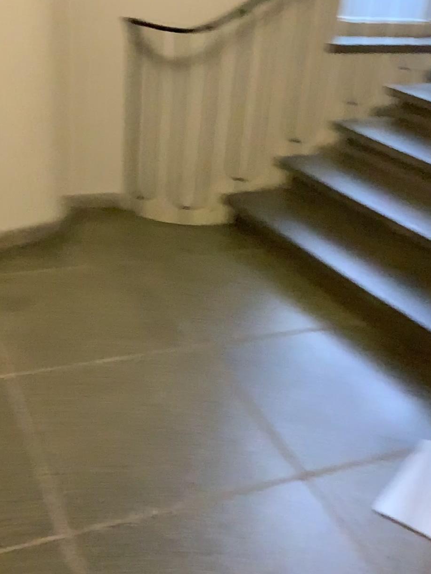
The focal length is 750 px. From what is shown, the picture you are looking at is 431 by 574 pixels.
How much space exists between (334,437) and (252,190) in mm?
1891

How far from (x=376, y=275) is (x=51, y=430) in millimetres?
1463

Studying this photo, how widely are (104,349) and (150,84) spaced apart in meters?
1.61

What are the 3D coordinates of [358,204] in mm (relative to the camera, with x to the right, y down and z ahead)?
(629, -361, 3300)

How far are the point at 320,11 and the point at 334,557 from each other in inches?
116

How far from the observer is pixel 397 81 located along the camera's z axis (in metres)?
4.19

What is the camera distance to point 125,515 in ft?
6.23

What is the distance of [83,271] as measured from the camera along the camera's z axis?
10.2ft

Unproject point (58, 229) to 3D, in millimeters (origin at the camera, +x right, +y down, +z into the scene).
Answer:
(-732, -268, 3476)

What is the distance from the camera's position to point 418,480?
2117 millimetres

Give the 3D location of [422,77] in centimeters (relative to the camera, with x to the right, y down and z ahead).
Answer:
(113, -114, 411)

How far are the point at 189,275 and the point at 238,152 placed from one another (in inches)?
43.7

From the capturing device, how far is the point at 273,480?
207cm

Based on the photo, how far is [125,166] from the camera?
12.4 feet

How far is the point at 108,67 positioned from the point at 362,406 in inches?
80.3

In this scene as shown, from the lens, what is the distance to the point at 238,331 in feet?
9.16

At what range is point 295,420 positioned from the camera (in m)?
2.34

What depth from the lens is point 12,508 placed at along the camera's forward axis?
187 cm
